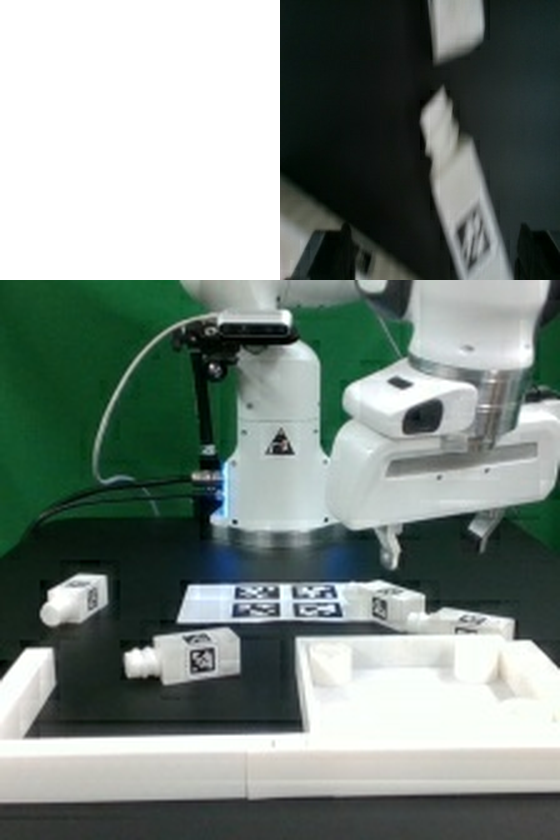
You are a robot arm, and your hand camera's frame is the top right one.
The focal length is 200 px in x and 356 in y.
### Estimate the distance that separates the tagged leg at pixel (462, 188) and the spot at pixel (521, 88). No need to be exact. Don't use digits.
Seven centimetres.

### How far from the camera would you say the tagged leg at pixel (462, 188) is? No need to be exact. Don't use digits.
Fifteen centimetres.

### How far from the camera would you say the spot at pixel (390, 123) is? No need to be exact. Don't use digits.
Sixteen centimetres.

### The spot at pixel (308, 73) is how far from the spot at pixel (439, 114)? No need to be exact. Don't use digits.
Eleven centimetres.

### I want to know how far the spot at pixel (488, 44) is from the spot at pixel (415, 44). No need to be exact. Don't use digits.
Six centimetres.

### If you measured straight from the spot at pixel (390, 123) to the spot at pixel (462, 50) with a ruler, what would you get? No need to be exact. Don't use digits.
Seven centimetres.

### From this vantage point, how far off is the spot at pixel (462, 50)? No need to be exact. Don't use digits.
Sixteen centimetres.

